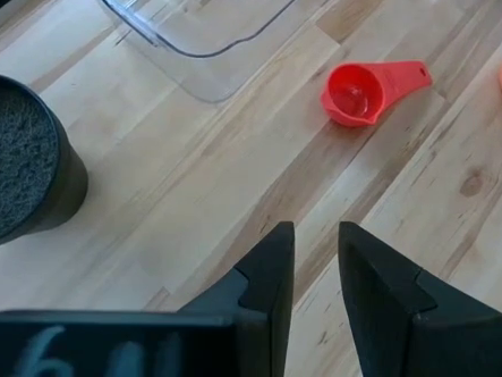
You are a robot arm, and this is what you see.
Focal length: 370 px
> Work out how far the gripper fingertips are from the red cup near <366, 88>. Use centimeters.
29.0 centimetres
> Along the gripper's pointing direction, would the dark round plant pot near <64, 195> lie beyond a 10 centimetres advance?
Yes
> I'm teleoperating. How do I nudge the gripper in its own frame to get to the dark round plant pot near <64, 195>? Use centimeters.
17.9 centimetres to the left, 5.3 centimetres down and 15.6 centimetres forward
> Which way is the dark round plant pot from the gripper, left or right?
Left
